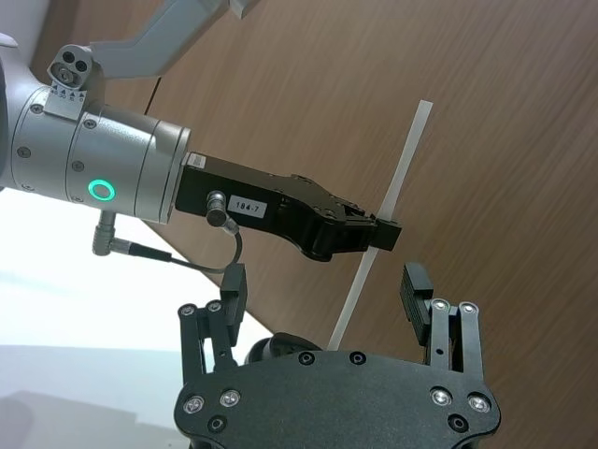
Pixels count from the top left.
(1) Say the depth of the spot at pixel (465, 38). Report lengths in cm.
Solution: 46.5 cm
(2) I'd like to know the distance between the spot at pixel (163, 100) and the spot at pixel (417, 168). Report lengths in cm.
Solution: 49.6 cm
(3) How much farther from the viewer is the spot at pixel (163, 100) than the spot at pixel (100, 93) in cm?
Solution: 50.8 cm
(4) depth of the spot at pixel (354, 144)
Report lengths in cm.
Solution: 52.8 cm
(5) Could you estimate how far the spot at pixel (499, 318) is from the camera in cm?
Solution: 44.0 cm
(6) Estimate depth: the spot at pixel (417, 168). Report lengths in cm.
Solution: 48.6 cm
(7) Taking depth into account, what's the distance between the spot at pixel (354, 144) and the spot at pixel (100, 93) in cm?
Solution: 38.5 cm
